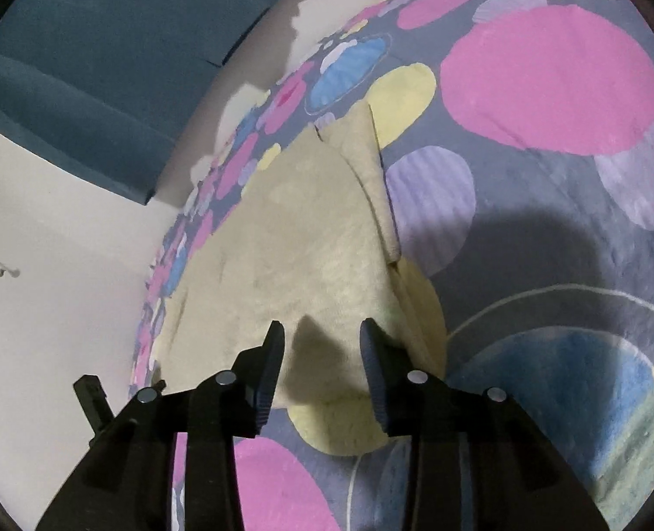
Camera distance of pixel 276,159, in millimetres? 301 millimetres
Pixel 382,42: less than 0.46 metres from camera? Yes
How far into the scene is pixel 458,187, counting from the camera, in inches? 4.4 inches
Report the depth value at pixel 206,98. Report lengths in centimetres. 62.2 centimetres
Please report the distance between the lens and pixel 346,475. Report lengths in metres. 0.088 metres
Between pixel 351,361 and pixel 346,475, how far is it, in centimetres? 5.4 centimetres
